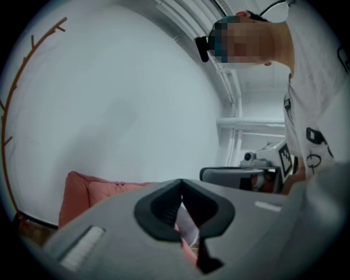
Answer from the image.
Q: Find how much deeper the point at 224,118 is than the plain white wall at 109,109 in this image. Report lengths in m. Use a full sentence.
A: The distance from the camera to the point at 224,118 minus the distance to the plain white wall at 109,109 comes out to 1.249 m.
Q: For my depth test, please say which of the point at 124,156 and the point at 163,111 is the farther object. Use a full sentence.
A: Between the point at 163,111 and the point at 124,156, the one that lies farther from the camera is the point at 163,111.
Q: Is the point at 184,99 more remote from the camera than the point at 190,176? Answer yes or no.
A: No
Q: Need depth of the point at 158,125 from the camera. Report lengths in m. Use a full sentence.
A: The distance from the camera to the point at 158,125 is 0.843 m.
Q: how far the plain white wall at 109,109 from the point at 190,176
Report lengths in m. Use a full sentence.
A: Measured point to point, the plain white wall at 109,109 and the point at 190,176 are 1.426 m apart.
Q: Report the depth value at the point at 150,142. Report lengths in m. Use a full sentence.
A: Relative to the camera, the point at 150,142 sits at a depth of 0.804 m.
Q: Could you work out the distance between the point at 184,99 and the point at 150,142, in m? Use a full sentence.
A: The point at 184,99 and the point at 150,142 sit about 0.749 m from each other.
